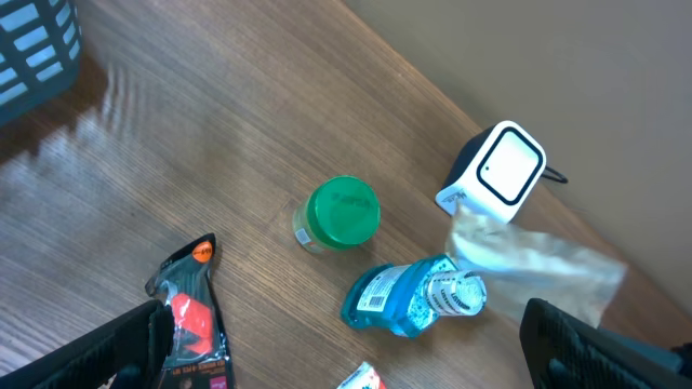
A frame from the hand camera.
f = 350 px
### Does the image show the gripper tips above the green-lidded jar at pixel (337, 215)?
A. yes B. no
B

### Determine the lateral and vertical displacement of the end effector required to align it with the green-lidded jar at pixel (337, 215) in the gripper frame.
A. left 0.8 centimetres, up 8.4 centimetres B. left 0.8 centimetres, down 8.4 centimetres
B

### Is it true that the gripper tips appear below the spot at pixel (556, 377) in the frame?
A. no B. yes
A

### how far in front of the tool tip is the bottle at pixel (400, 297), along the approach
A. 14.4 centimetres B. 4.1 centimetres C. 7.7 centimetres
A

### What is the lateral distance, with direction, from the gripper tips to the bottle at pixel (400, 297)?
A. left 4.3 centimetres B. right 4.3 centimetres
B

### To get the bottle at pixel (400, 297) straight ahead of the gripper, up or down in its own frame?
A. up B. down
B

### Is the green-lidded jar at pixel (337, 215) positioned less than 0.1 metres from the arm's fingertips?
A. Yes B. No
B

